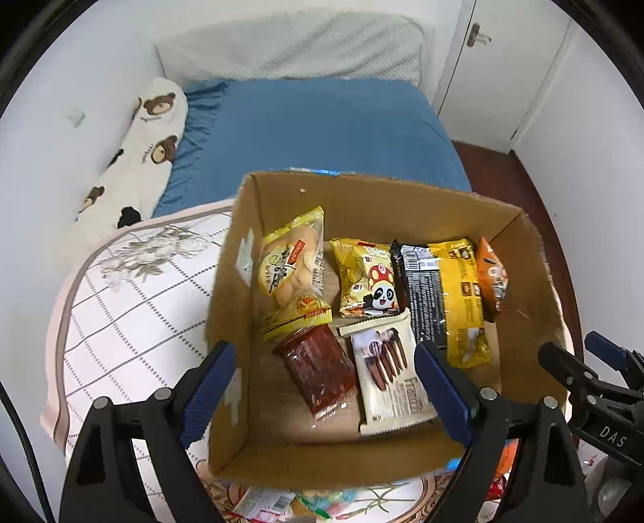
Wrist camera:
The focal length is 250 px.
[INFO] distance camera to the point at column 508, row 321: 10.3 inches
[INFO] the point at column 380, row 71–the point at column 343, row 314 distance: 57.6 inches
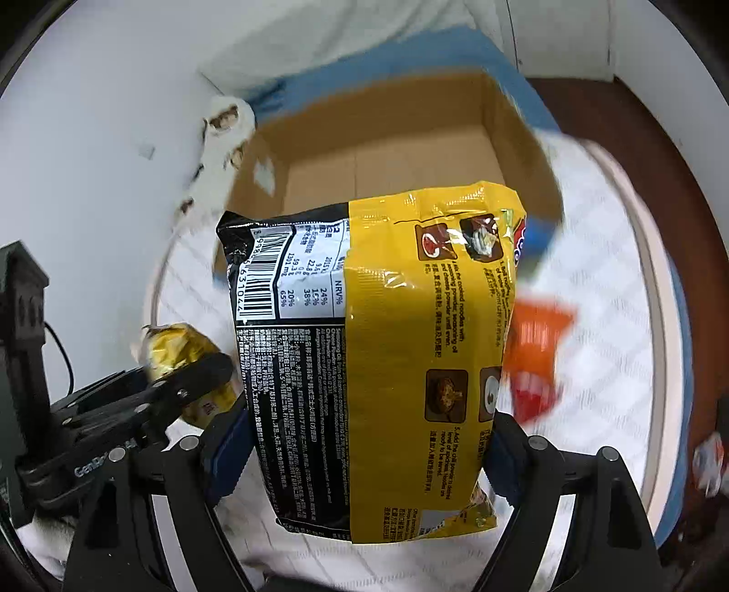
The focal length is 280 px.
[INFO] distance camera to the point at column 131, row 364: 31.1 inches
[INFO] the point at column 279, row 452–the point at column 241, row 202 distance: 13.3 inches
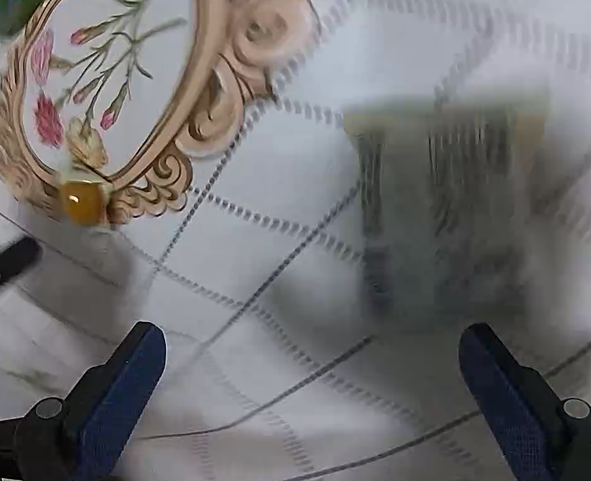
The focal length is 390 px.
[INFO] distance camera to the point at column 307, row 103: 6.2 inches
[INFO] the point at column 180, row 73–the point at column 537, row 80 distance: 6.4 inches
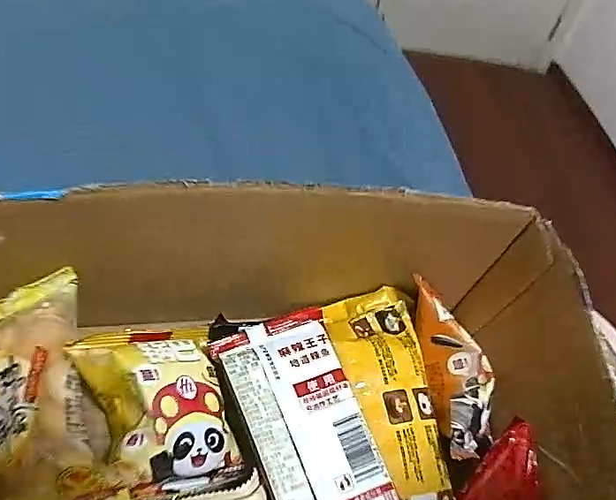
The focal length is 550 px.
[INFO] distance camera to the point at column 374, row 321: 12.1 inches
[INFO] the point at column 230, row 314–the point at column 608, row 447 distance: 8.7 inches
